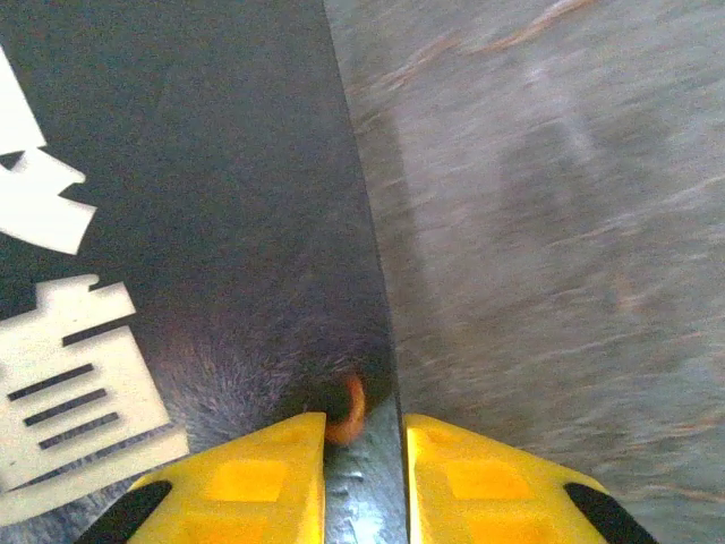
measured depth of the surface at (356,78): 9 centimeters.
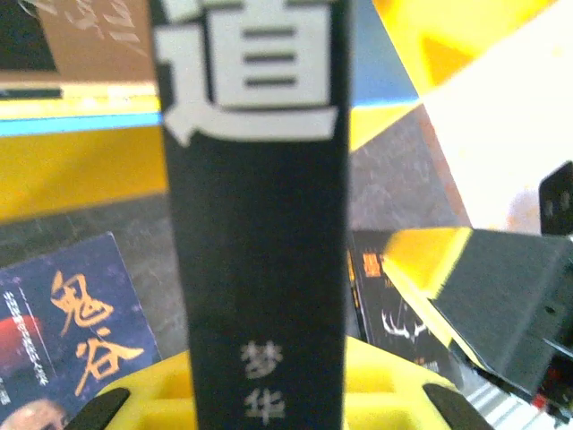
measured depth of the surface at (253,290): 5 centimeters.
